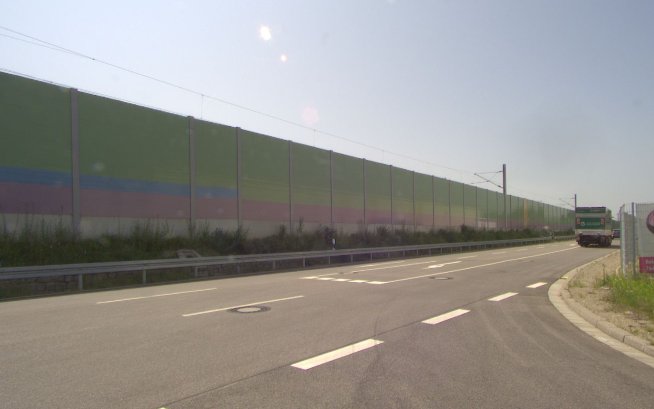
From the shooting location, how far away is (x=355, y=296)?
32.8 feet

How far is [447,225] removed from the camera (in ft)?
138

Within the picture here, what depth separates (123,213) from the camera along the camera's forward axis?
1822 cm

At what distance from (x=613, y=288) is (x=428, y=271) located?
7.28 meters

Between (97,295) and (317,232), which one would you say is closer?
(97,295)

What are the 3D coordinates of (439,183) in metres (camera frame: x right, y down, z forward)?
(10.86, -1.93, 40.96)

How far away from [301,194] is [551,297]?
17906mm

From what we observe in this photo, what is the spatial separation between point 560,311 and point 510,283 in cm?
458

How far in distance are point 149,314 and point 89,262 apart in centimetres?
712

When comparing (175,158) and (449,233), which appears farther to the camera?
(449,233)

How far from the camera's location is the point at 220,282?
46.3 feet

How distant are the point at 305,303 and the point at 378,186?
24376mm

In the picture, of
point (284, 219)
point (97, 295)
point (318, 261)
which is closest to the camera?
point (97, 295)

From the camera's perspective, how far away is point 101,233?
17.5 meters

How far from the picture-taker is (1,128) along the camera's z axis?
608 inches

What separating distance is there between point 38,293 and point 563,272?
18.2m

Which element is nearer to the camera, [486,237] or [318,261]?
[318,261]

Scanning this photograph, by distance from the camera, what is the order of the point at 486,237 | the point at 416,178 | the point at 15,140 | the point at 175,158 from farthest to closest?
the point at 486,237
the point at 416,178
the point at 175,158
the point at 15,140

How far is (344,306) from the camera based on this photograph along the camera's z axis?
8643 mm

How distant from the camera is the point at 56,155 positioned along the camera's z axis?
54.4ft

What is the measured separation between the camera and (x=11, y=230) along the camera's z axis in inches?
605

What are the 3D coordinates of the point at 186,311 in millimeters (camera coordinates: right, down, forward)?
(-2655, 1975, 8371)

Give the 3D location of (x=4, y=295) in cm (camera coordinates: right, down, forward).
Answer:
(-887, 243, 1258)
